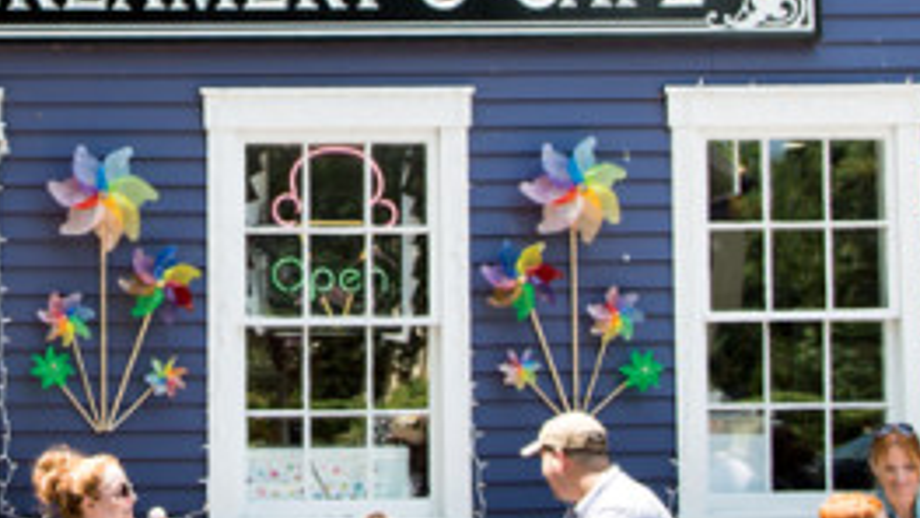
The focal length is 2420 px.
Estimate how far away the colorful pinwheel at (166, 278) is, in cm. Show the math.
Endpoints: (122, 279), (199, 279)
Real span ≈ 31.5 cm
Span in the image = 199 - 122 = 77 px
Depth = focal length * real span / span in the image = 2420 * 31.5 / 77 = 990.0 cm
